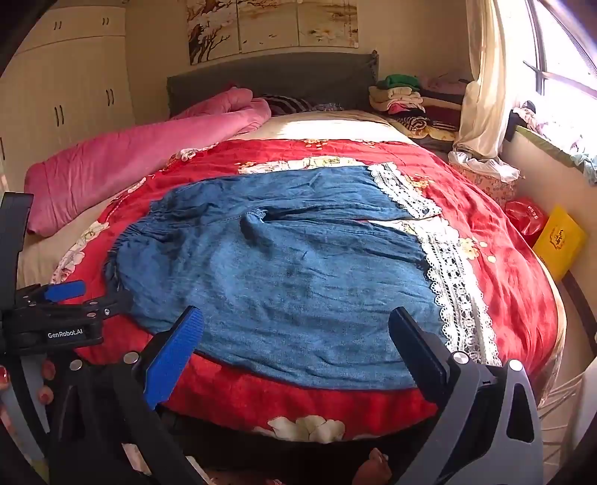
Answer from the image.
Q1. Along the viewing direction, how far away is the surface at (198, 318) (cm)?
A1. Roughly 10.4 centimetres

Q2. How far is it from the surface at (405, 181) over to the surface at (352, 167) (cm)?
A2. Roughly 11.6 centimetres

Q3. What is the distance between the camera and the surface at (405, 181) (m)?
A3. Roughly 0.422 metres

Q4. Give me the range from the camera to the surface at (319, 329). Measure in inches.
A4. Roughly 7.6 inches

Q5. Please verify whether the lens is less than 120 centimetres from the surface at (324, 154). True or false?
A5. True

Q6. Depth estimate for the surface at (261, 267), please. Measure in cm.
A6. Roughly 25.4 centimetres

